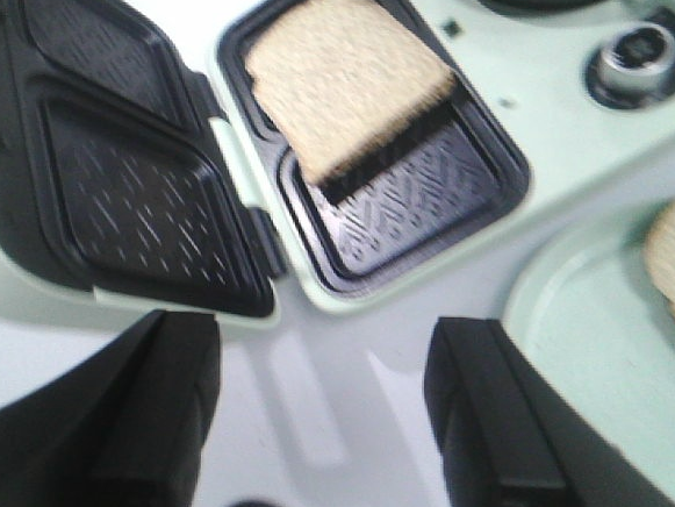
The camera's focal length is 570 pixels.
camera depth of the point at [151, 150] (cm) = 29
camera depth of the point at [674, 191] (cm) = 34
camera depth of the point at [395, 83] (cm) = 35
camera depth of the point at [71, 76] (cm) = 27
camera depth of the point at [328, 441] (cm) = 37
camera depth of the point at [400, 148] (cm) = 35
